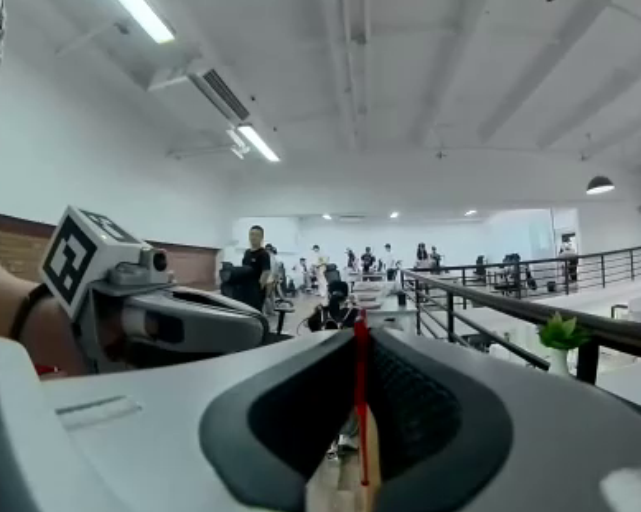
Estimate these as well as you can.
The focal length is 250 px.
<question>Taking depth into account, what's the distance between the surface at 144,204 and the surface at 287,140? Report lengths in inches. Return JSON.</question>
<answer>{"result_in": 121.7}</answer>
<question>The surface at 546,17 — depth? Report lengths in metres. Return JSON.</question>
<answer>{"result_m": 1.399}</answer>
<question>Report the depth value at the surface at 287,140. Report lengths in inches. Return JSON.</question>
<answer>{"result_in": 199.3}</answer>
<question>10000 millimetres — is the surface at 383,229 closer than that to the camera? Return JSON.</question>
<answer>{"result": true}</answer>
